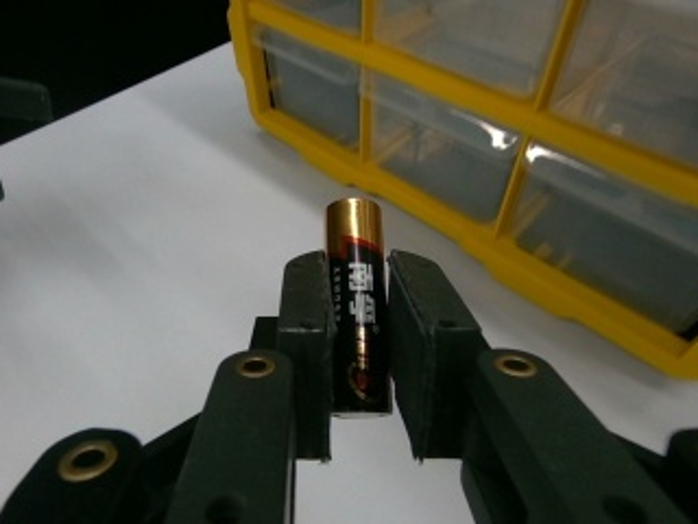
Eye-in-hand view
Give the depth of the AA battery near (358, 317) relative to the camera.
About 9.4 centimetres
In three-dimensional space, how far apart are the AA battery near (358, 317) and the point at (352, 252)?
About 1.5 centimetres
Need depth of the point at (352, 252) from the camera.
About 10.0 centimetres
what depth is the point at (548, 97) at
About 24.6 centimetres
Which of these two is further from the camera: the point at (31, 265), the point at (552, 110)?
The point at (31, 265)
